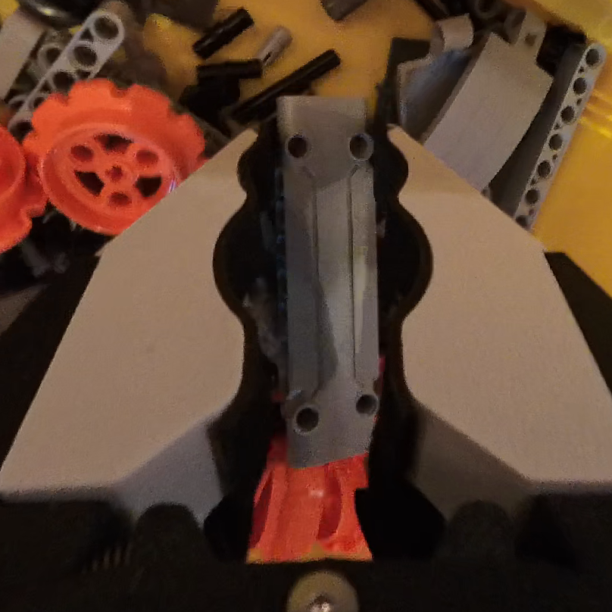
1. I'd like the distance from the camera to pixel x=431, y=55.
138 mm.
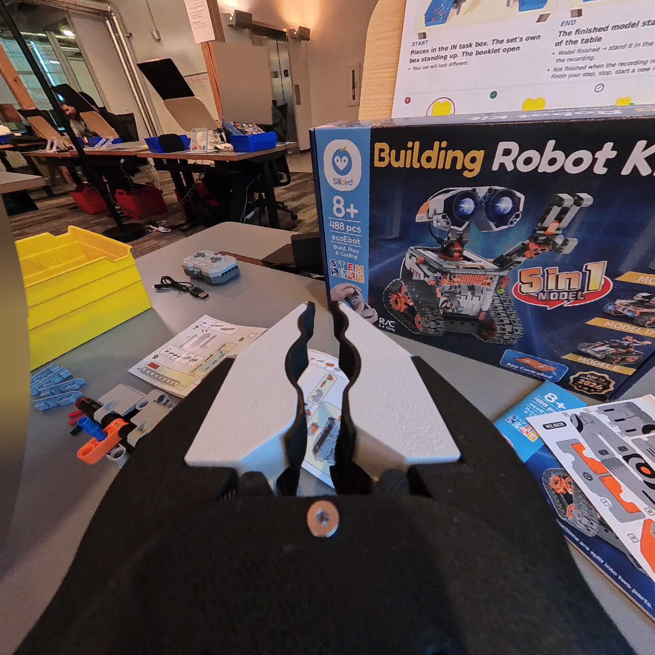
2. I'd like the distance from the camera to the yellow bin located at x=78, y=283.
352 mm.
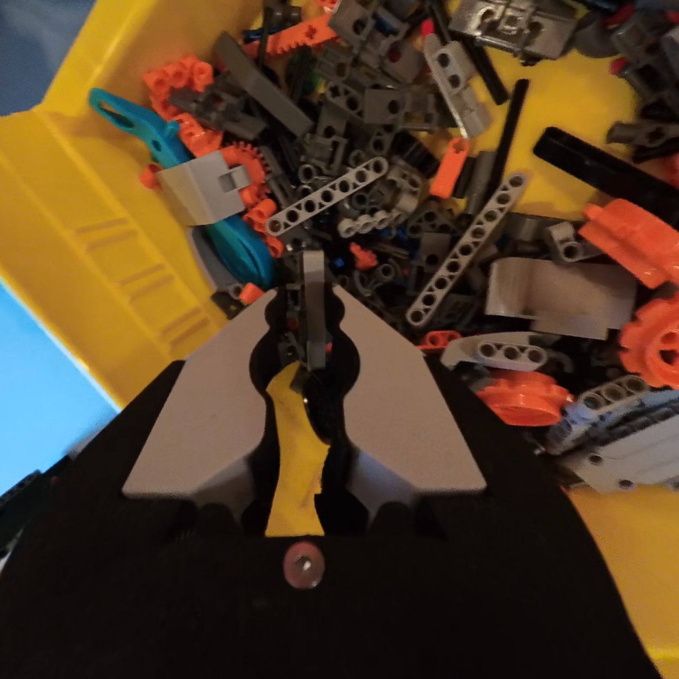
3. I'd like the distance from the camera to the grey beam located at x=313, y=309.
143 mm.
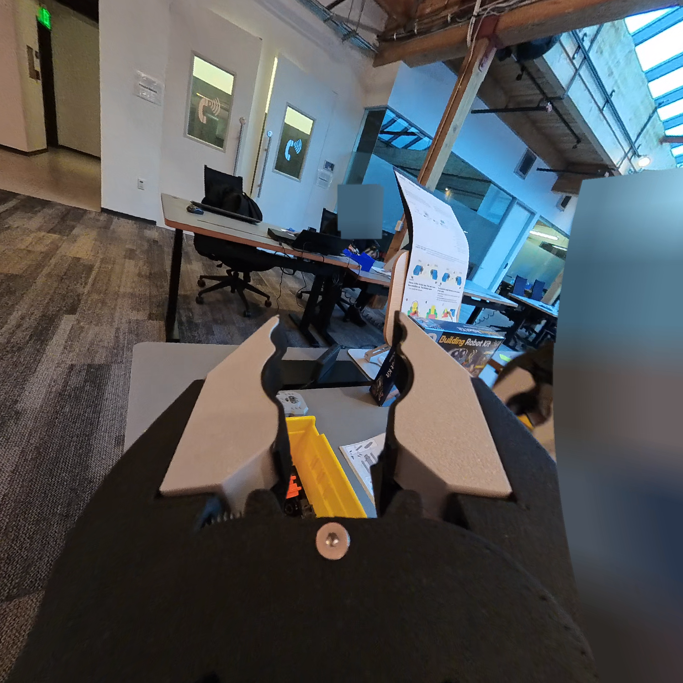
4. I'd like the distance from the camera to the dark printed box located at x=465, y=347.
701 mm.
